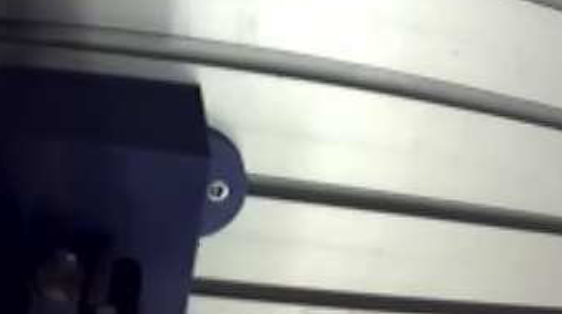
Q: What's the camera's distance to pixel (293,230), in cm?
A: about 26.1 cm
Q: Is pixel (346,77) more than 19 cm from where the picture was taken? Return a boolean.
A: true
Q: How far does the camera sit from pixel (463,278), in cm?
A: about 28.6 cm
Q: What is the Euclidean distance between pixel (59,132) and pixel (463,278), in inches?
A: about 7.8 in
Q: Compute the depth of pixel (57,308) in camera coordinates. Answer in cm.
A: about 17.5 cm
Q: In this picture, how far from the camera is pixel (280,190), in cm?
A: about 25.9 cm
